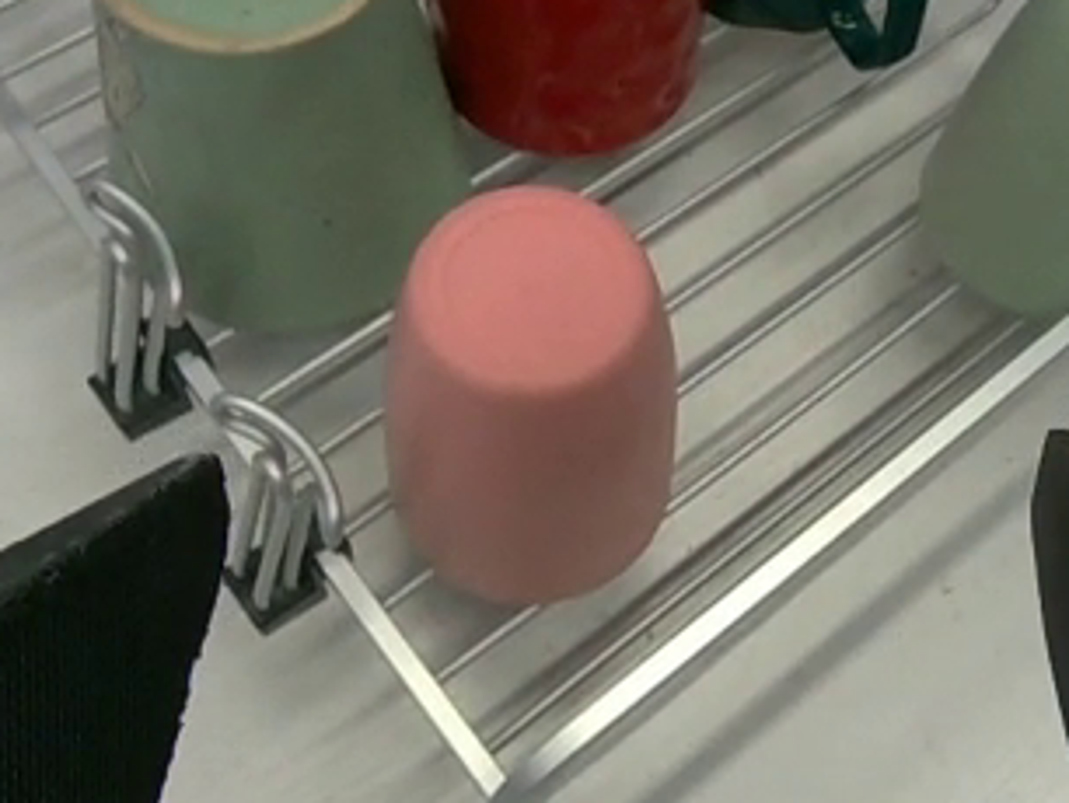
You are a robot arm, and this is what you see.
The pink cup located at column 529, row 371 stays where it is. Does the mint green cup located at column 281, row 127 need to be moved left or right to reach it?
Right.
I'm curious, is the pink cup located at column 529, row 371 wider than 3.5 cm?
Yes.
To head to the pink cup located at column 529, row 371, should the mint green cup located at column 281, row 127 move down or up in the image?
Down.
